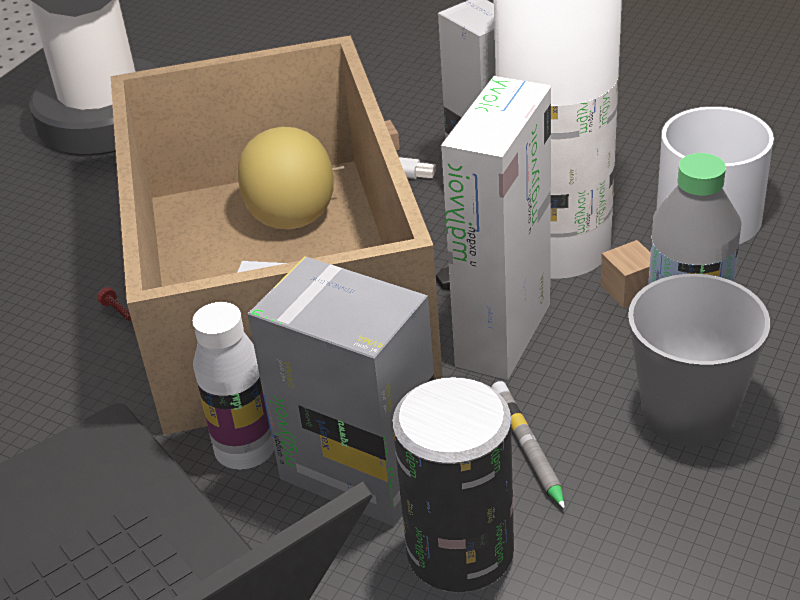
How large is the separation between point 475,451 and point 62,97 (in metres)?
0.654

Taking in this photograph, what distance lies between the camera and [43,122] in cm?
114.9

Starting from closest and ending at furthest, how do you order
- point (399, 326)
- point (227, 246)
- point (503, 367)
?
point (399, 326), point (503, 367), point (227, 246)

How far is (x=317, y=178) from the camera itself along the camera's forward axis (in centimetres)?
99.6

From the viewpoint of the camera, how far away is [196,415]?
86.8cm

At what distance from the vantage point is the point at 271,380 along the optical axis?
768 millimetres

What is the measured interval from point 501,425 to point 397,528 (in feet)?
0.467

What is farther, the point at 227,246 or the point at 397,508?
the point at 227,246

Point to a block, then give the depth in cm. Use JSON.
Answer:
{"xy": [625, 271], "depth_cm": 92.4}

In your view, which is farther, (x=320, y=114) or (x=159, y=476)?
(x=320, y=114)

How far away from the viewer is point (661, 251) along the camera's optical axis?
0.846m

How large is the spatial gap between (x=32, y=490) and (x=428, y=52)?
633 mm

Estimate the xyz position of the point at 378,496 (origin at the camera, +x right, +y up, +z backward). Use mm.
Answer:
(-13, -123, -783)

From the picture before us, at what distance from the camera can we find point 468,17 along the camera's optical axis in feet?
3.068

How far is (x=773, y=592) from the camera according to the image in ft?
2.417

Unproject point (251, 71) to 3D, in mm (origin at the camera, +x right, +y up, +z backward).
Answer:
(-123, 189, -1037)

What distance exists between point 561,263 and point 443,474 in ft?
1.060

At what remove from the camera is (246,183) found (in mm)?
999
